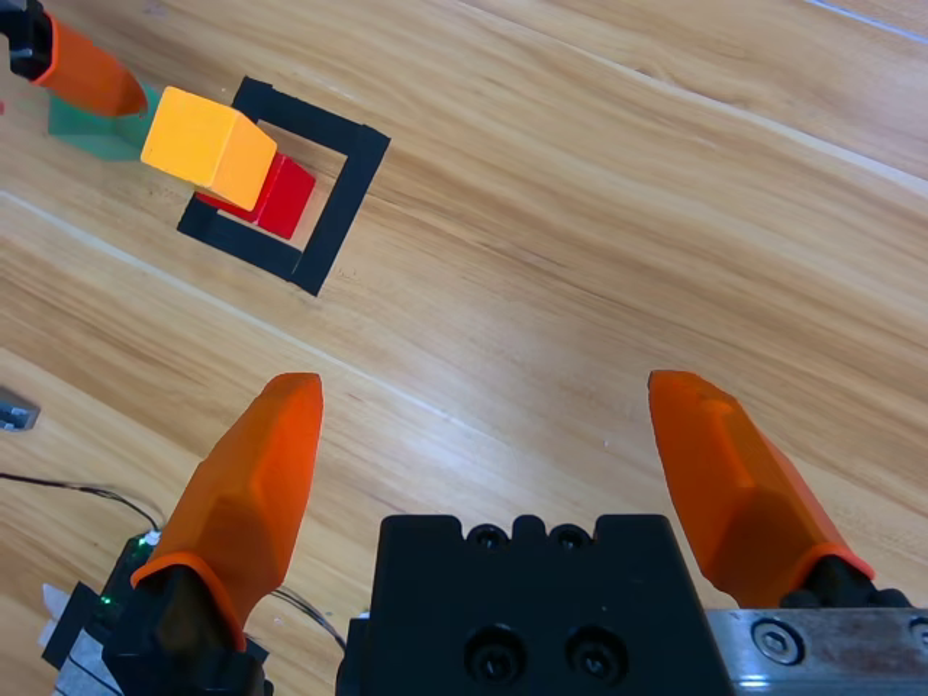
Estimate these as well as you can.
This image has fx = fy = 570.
**Question:** If I tell you to grab whichever is farther right in the image, which do you take, the red cube seen at (x=287, y=184) or the teal-green cube seen at (x=110, y=138)?
[1] the red cube [2] the teal-green cube
**Answer:** [1]

**Question:** Which way, left or right, would the red cube seen at (x=287, y=184) travel in the picture if someone kicked it straight away from the teal-green cube seen at (x=110, y=138)?
[1] right [2] left
**Answer:** [1]

**Question:** If the two vertical halves of the frame changed places, would the yellow cube seen at (x=200, y=141) be found to the left of the centre line?
[1] no [2] yes
**Answer:** [1]

